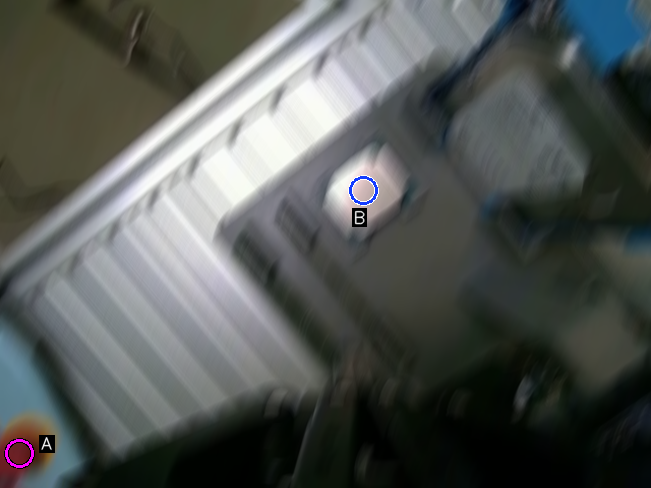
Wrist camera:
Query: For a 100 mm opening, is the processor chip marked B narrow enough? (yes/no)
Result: Yes
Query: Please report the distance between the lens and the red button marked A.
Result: Approximately 257 mm
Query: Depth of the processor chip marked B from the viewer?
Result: Approximately 272 mm
